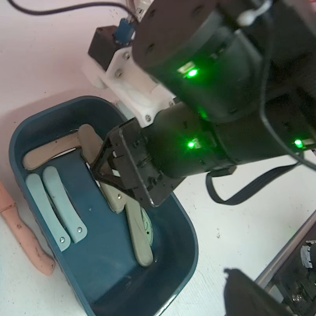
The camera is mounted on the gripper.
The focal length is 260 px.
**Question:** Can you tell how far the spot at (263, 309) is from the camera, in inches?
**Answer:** about 3.4 in

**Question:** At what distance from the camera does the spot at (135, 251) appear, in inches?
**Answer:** about 14.0 in

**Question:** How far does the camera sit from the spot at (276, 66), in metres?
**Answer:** about 0.132 m

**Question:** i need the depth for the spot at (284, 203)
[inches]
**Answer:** about 22.5 in

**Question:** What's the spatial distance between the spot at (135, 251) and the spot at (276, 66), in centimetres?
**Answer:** about 28.1 cm

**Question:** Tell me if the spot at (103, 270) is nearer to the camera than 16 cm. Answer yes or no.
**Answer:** no

